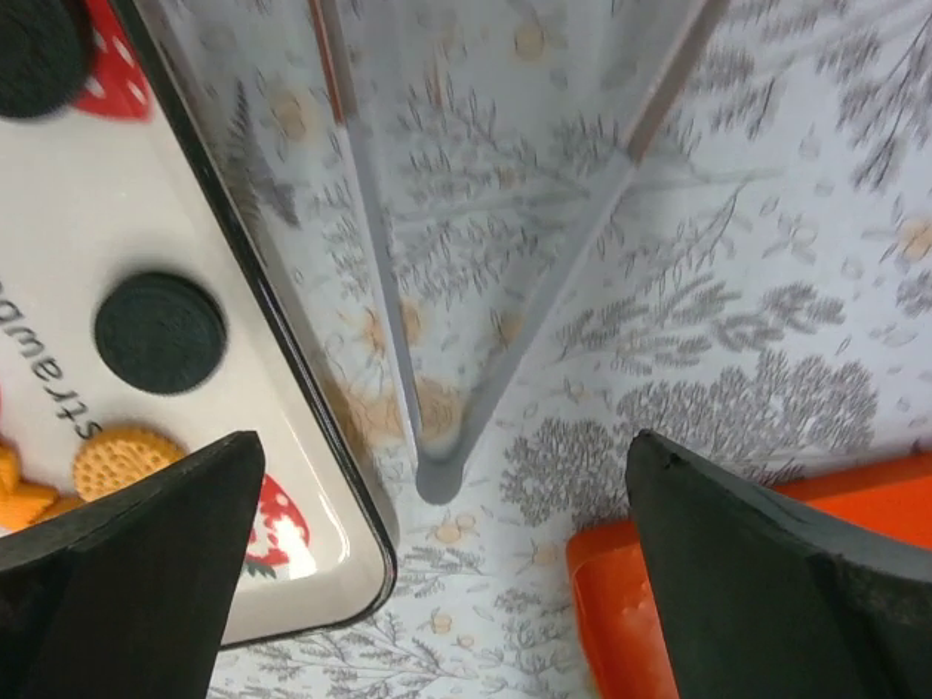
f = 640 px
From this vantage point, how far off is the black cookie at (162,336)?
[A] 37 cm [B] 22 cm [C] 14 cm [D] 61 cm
B

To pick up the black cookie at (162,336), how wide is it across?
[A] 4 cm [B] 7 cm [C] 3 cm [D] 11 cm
A

